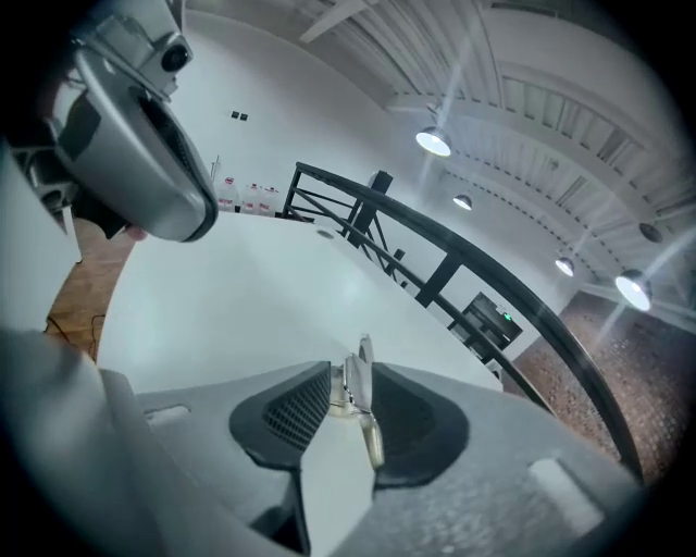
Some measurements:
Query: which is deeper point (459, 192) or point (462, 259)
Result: point (459, 192)
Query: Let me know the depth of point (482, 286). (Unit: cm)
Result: 436.3 cm
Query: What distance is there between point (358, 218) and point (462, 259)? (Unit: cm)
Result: 184.1 cm
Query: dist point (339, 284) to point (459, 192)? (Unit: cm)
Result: 620.9 cm
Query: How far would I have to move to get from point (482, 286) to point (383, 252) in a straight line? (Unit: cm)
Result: 541.9 cm
